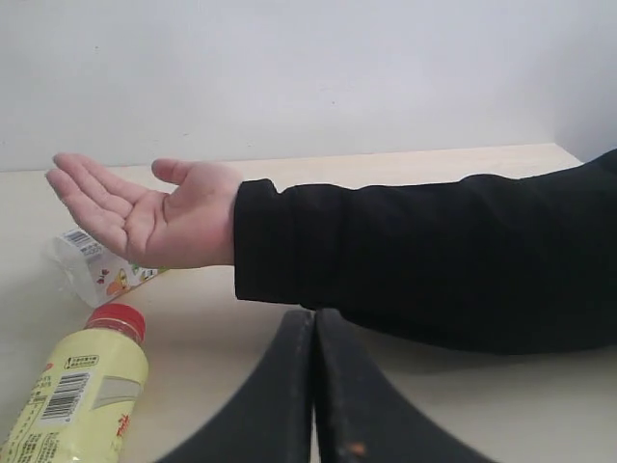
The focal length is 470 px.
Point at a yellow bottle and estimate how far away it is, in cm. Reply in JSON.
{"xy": [75, 414], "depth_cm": 25.6}
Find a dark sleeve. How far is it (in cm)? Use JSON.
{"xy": [480, 262], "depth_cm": 28.3}
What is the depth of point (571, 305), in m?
0.285
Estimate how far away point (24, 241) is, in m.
0.524
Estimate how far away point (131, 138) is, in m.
0.676
